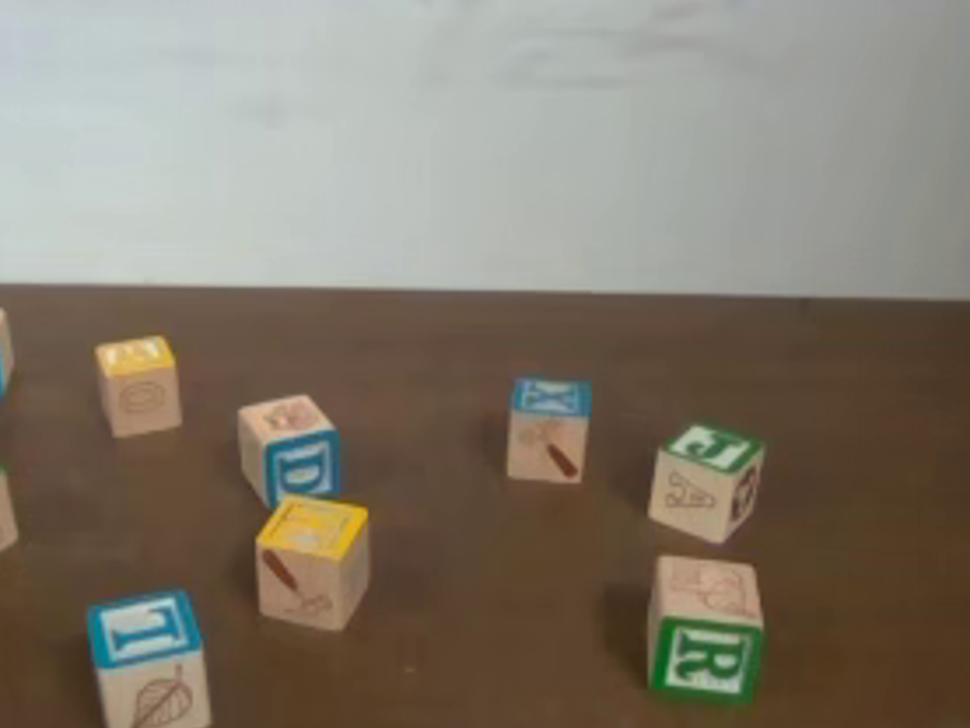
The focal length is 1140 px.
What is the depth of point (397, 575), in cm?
40.4
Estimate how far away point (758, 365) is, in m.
0.547
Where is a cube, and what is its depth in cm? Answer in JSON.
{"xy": [145, 638], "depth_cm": 33.0}
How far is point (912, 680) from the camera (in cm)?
35.5
